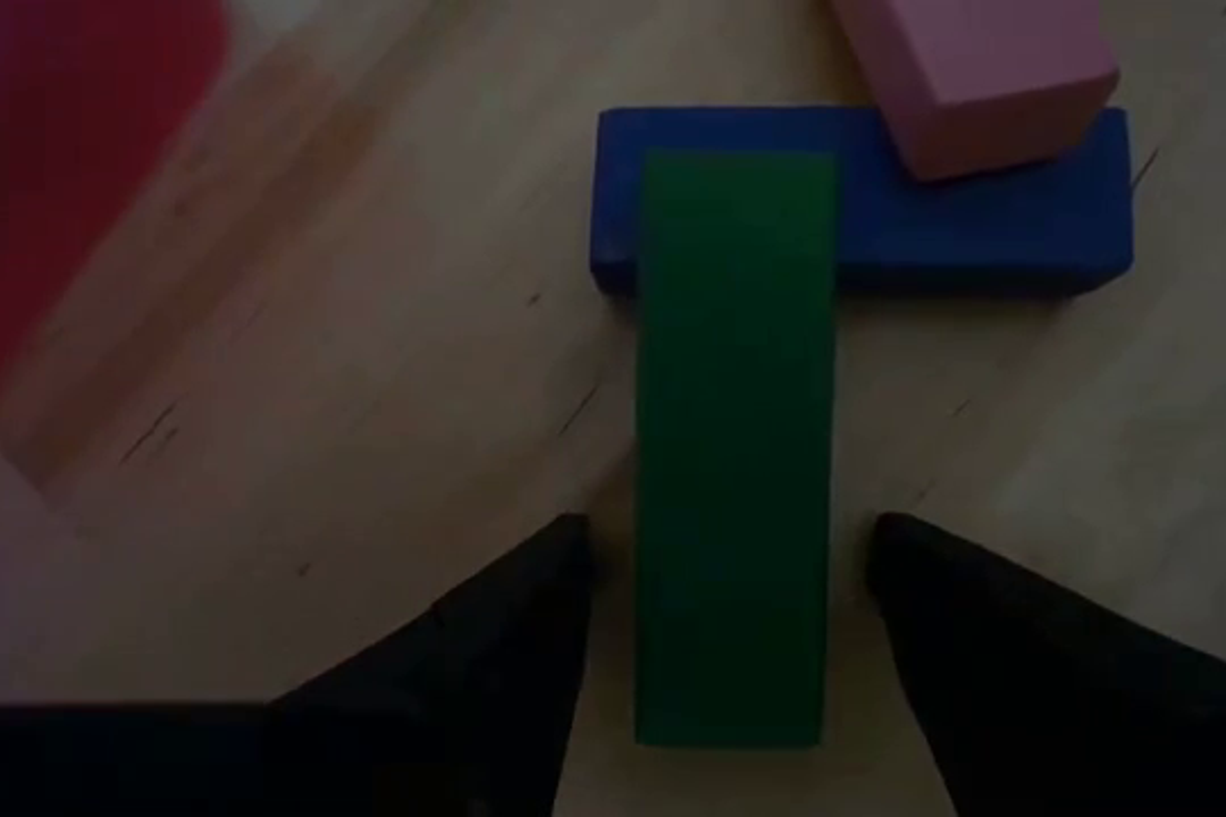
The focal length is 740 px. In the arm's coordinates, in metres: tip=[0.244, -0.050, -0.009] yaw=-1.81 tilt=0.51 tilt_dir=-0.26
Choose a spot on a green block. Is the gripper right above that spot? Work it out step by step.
Green block: at (729, 409)
Spot straight below the gripper: (735, 543)
Offset right in the picture ≈ -0.002 m
Offset up in the picture ≈ 0.017 m
Picture right, in the arm's axes = (cos(yaw), sin(yaw)) = (cos(-1.81), sin(-1.81)) = (-0.237, -0.972)
Picture up, in the arm's axes = (-sin(yaw), cos(yaw)) = (0.972, -0.237)
Move = offset right * picture right + offset up * picture up = -0.002 * (-0.237, -0.972) + 0.017 * (0.972, -0.237) = (0.017, -0.002) m
Target = tip + move = (0.244, -0.050) + (0.017, -0.002) = (0.261, -0.052) m
Distance to move = sqrt(0.017^2 + (-0.002)^2) = 0.017 m
Lined up (within 0.02 m)? 0.017 < 0.02, so yes
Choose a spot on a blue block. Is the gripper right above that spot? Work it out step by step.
Blue block: at (961, 216)
Spot straight below the gripper: (735, 543)
Offset right in the picture ≈ 0.031 m
Offset up in the picture ≈ 0.046 m
Picture right, in the arm's axes = (cos(yaw), sin(yaw)) = (cos(-1.81), sin(-1.81)) = (-0.237, -0.972)
Picture up, in the arm's axes = (-sin(yaw), cos(yaw)) = (0.972, -0.237)
Move = offset right * picture right + offset up * picture up = 0.031 * (-0.237, -0.972) + 0.046 * (0.972, -0.237) = (0.037, -0.041) m
Target = tip + move = (0.244, -0.050) + (0.037, -0.041) = (0.281, -0.091) m
Distance to move = sqrt(0.037^2 + (-0.041)^2) = 0.055 m
Lined up (within 0.02 m)? 0.055 >= 0.02, so no
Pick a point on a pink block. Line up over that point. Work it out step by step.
Pink block: at (970, 66)
Spot straight below the gripper: (735, 543)
Offset right in the picture ≈ 0.028 m
Offset up in the picture ≈ 0.058 m
Picture right, in the arm's axes = (cos(yaw), sin(yaw)) = (cos(-1.81), sin(-1.81)) = (-0.237, -0.972)
Picture up, in the arm's axes = (-sin(yaw), cos(yaw)) = (0.972, -0.237)
Move = offset right * picture right + offset up * picture up = 0.028 * (-0.237, -0.972) + 0.058 * (0.972, -0.237) = (0.050, -0.041) m
Target = tip + move = (0.244, -0.050) + (0.050, -0.041) = (0.294, -0.091) m
Distance to move = sqrt(0.050^2 + (-0.041)^2) = 0.065 m
Lined up before moving (within 0.02 m)? 0.065 >= 0.02, so no
